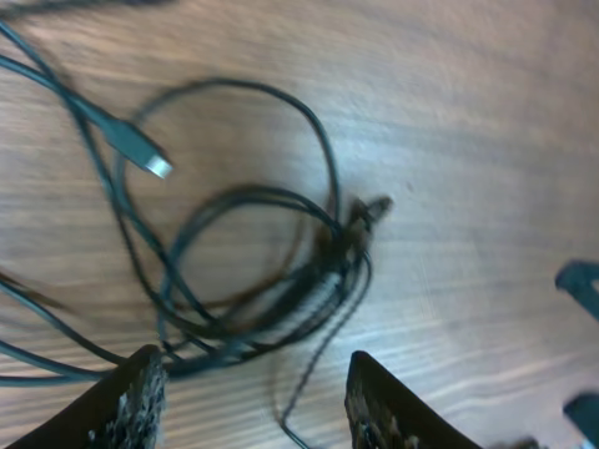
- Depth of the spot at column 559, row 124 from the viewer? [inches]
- 14.3 in, roughly.
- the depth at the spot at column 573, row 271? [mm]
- 227 mm, roughly.
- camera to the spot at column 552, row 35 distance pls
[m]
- Somewhere near 0.326 m.
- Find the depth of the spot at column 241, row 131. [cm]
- That's 20.5 cm.
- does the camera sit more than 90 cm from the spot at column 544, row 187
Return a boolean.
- false
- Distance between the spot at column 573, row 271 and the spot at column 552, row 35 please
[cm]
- Around 20.1 cm, point to point.
